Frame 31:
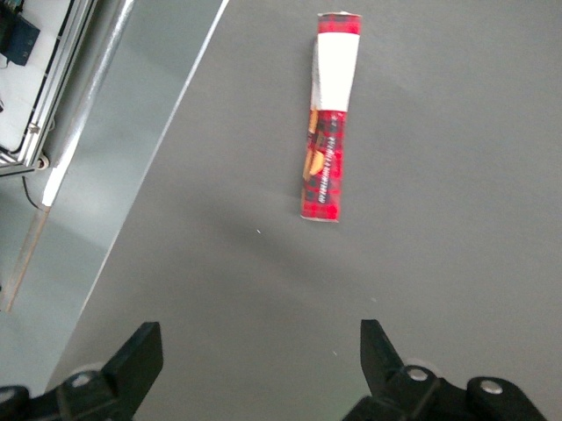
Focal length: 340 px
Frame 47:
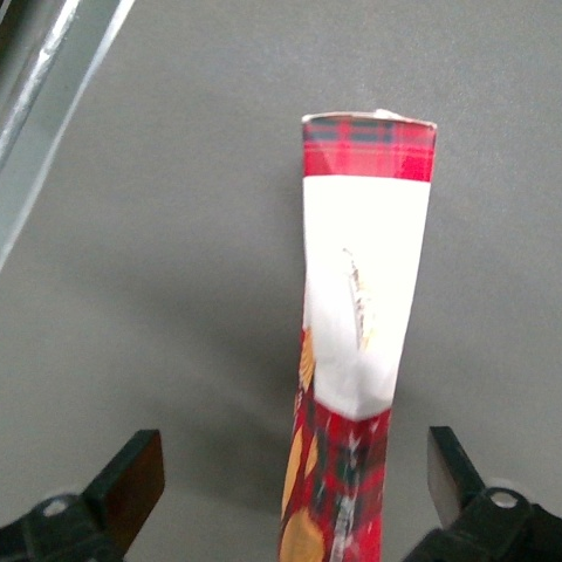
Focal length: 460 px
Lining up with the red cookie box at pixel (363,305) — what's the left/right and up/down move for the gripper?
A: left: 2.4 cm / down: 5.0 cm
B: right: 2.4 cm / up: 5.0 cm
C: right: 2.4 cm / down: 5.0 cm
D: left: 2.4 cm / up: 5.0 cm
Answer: B
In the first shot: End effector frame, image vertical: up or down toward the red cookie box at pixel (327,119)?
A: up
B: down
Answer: A
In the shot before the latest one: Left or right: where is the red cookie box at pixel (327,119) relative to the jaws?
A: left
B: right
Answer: B
